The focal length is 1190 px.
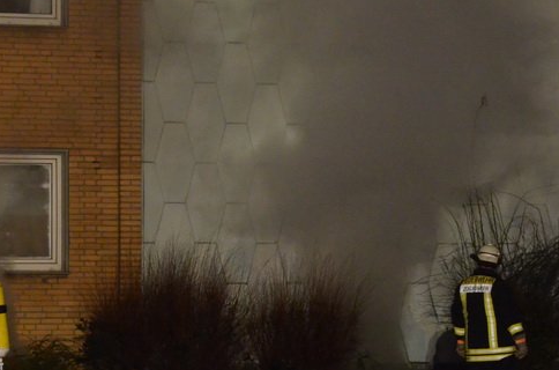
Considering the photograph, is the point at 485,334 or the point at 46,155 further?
the point at 46,155

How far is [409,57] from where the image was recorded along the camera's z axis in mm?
13081

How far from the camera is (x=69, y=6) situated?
1286cm

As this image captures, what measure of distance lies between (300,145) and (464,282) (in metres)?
3.00

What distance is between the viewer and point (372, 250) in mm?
12883

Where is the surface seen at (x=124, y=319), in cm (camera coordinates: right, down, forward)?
(-153, 132, 1164)

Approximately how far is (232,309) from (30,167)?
2.92 meters

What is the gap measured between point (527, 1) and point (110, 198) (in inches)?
199

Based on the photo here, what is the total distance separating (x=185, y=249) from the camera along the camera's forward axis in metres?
12.8

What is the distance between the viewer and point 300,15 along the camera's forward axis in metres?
12.9

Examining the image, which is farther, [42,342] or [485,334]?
[42,342]

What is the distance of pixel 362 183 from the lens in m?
12.8

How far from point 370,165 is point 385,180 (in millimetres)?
231

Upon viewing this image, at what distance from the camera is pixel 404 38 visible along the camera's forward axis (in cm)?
1307

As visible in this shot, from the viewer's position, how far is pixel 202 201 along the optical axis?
1293cm

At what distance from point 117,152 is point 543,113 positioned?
4.71m

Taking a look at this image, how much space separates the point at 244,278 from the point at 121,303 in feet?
5.18

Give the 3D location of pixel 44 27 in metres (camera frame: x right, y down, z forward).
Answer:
(-2.53, -1.70, 12.80)

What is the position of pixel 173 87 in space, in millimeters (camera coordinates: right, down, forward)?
(-1150, -1060, 12987)

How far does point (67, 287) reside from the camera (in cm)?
1276

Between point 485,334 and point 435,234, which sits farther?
point 435,234
